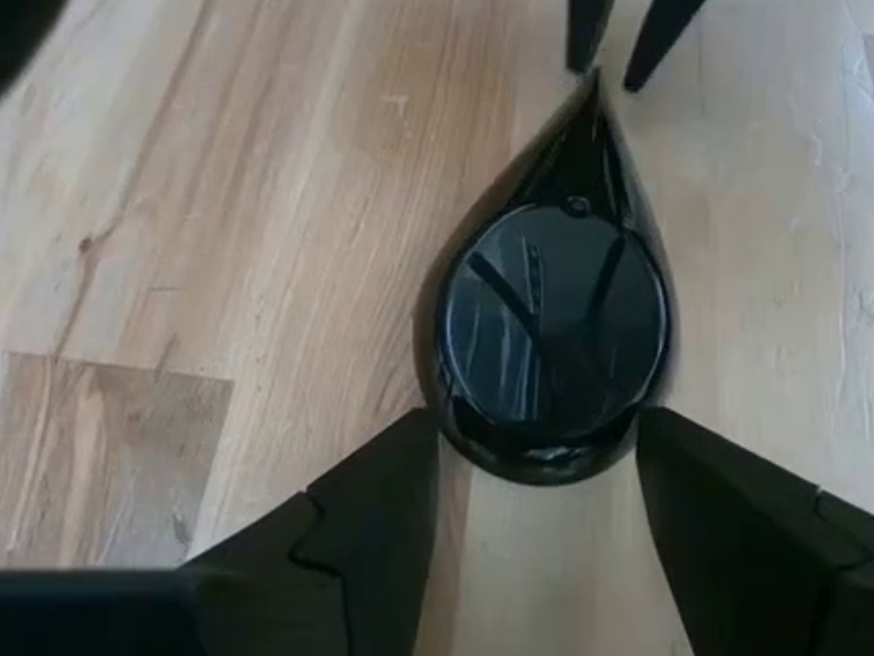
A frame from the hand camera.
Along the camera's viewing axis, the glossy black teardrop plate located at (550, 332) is 0.114m out.
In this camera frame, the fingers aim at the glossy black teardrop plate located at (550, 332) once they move up.
